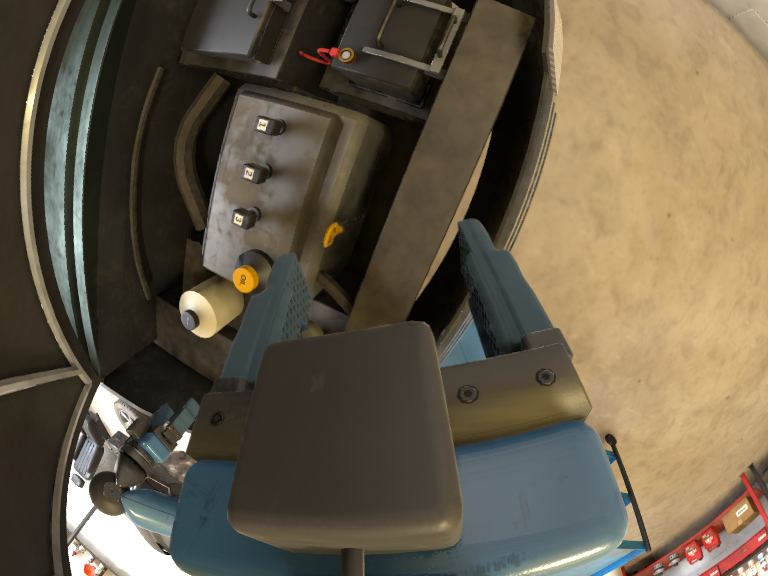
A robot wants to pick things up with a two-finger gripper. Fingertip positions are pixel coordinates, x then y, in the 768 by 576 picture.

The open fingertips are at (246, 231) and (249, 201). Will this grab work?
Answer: Yes

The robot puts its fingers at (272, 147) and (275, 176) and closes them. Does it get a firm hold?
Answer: No

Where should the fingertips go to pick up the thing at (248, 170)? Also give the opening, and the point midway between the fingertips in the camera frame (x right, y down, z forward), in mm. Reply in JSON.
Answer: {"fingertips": [[256, 156], [260, 187]], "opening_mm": 66, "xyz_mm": [-257, -236, 618]}

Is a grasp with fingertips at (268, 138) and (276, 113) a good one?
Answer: Yes

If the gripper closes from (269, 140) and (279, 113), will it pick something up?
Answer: Yes

